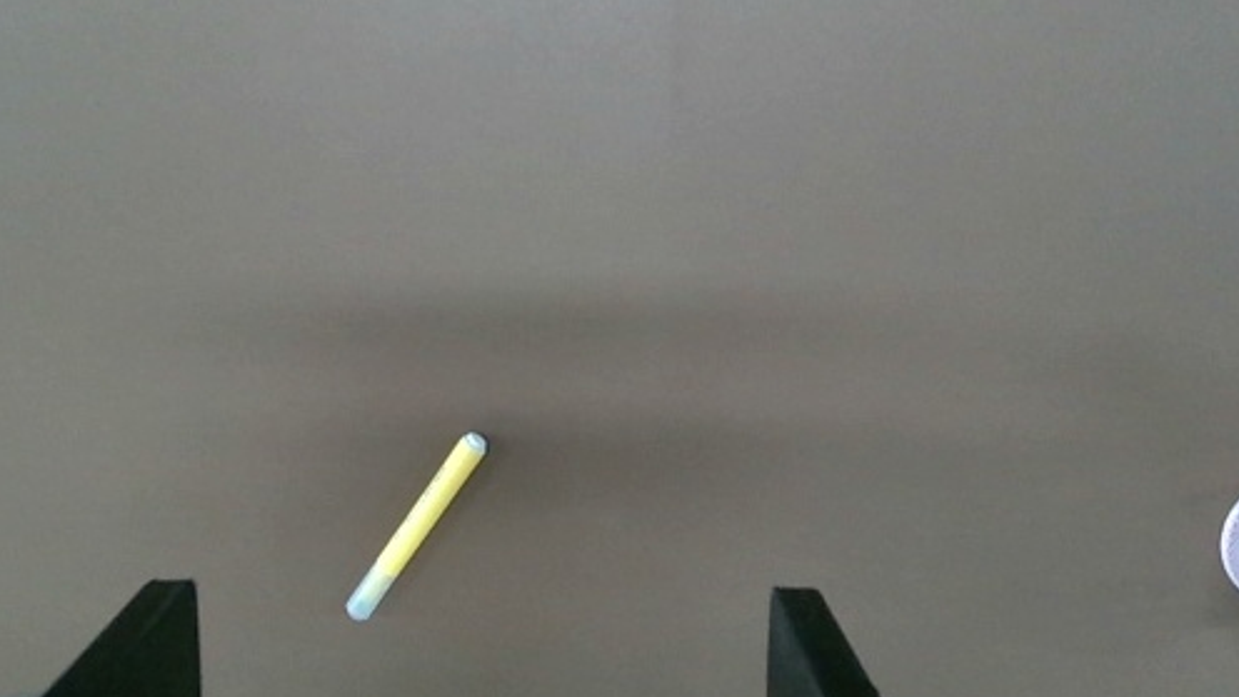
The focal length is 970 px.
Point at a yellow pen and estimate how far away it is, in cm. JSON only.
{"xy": [415, 523], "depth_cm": 55.5}
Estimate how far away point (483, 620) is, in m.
0.575
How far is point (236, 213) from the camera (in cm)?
54.3
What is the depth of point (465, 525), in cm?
56.6
